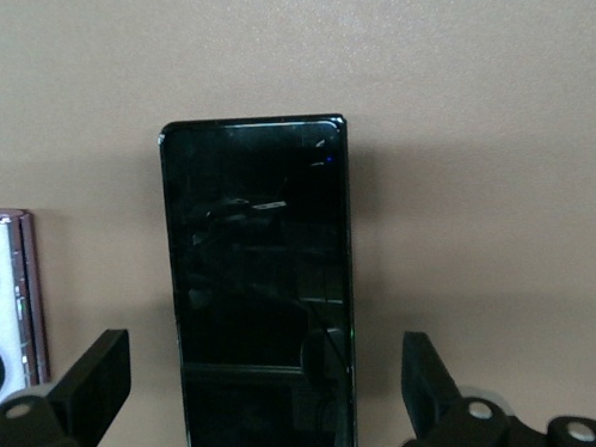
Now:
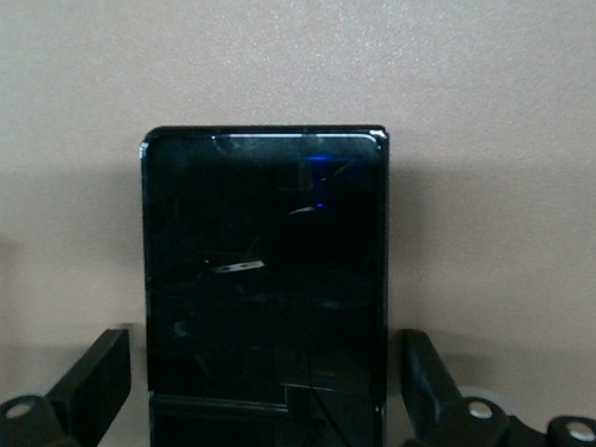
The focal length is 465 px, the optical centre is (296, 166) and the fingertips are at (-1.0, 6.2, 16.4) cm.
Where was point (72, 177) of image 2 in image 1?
[107, 163]
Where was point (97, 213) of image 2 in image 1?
[128, 190]
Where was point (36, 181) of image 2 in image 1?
[79, 167]
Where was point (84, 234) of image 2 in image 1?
[119, 207]
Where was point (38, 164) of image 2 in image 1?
[80, 154]
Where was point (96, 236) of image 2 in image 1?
[128, 207]
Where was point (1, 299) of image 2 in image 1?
[60, 259]
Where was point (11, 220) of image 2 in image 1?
[62, 198]
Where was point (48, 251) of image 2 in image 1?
[92, 221]
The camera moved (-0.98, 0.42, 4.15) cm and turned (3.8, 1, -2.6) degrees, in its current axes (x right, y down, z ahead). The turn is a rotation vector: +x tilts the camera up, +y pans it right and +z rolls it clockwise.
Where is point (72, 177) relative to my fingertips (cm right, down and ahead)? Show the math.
Same point in image 1: (107, 163)
Lens distortion: small
Without the rotation = (107, 163) rotated by (-3.8, -1, 2.6) degrees = (97, 185)
Disparity in x = 97 − 72 = 25 px
Pixels from centre = 97 − 296 = -199 px
Depth = (focal length × move right − pixels from centre × move ahead) / disparity = (465 × (-0.98) − (-199) × 4.15) / 25 = (-455.7 − (-825.85)) / 25 = 370.15 / 25 = 14.8 cm
Right of the camera = (x − centre x) × depth / focal length = (72 − 296) × 14.8 / 465 = -7.1 cm
Down from the camera = (y − centre y) × depth / focal length = (177 − 166) × 14.8 / 465 = 0.4 cm
Offset = (right, down, depth) − fingertips = (-7.1, 0.4, 14.8) − (-1.0, 6.2, 16.4) = (-6.1, -5.8, -1.6) cm
Is that point where the fingertips would close? no
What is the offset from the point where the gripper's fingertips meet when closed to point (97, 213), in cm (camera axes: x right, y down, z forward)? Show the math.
Same point in image 1: (128, 190)
Lens distortion: small
Without the rotation = (128, 190) rotated by (-3.8, -1, 2.6) degrees = (116, 213)
Disparity in x = 116 − 97 = 19 px
Pixels from centre = 116 − 296 = -180 px
Depth = (focal length × move right − pixels from centre × move ahead) / disparity = (465 × (-0.98) − (-180) × 4.15) / 19 = (-455.7 − (-747)) / 19 = 291.3 / 19 = 15.3 cm
Right of the camera = (x − centre x) × depth / focal length = (97 − 296) × 15.3 / 465 = -6.5 cm
Down from the camera = (y − centre y) × depth / focal length = (213 − 166) × 15.3 / 465 = 1.5 cm
Offset = (right, down, depth) − fingertips = (-6.5, 1.5, 15.3) − (-1.0, 6.2, 16.4) = (-5.5, -4.7, -1.1) cm
Is that point where the fingertips would close? no
